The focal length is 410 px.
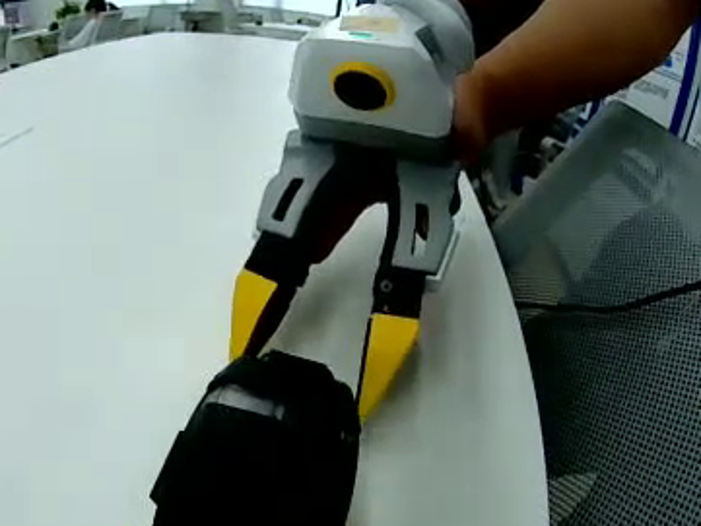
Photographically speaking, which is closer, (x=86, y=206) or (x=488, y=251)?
(x=86, y=206)

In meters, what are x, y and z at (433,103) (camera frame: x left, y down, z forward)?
(-0.034, -0.062, 0.150)

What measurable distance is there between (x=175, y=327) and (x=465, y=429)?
6.48 inches

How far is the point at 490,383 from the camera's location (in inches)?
8.94

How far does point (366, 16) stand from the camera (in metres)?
0.147

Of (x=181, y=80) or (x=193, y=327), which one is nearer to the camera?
(x=193, y=327)

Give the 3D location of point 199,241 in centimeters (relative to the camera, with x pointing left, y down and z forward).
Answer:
(10.3, -1.6, 26.9)

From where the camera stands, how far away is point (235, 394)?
0.091 meters

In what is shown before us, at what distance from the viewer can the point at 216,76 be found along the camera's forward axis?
0.683m

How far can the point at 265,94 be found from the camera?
60.8 cm

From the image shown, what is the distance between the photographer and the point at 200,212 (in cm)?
29.7

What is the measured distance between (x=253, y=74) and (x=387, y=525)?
2.539 ft

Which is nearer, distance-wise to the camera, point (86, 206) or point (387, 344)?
point (387, 344)

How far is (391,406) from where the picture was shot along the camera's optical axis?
0.199m

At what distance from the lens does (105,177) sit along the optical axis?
1.047 feet

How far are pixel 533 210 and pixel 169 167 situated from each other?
0.362 meters

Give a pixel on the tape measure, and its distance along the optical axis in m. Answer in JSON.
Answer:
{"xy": [255, 492], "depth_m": 0.080}

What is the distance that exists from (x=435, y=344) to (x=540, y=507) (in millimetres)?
114
